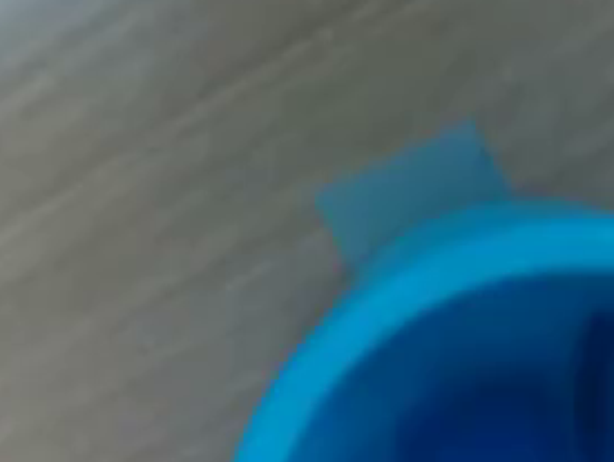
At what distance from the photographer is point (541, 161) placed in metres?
0.25

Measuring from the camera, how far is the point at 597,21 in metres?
0.25

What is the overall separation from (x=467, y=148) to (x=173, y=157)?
5.6cm

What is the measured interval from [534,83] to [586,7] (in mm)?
17

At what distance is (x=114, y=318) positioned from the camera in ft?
0.86

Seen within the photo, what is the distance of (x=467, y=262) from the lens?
183mm

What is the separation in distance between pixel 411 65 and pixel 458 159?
0.02 metres

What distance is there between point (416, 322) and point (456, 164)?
1.20 inches

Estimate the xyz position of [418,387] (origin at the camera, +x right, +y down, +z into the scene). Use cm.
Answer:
(2.1, 2.9, 25.6)

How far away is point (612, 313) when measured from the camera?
0.788 ft

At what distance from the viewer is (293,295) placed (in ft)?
0.86

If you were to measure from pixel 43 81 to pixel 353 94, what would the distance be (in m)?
0.06

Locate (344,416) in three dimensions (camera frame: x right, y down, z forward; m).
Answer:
(0.007, 0.033, 0.248)

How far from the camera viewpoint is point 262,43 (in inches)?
9.95

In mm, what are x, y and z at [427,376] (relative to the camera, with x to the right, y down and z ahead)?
(22, 27, 256)

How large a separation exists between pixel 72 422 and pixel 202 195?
52mm

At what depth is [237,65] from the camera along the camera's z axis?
254 mm

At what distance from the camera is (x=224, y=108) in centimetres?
25.5
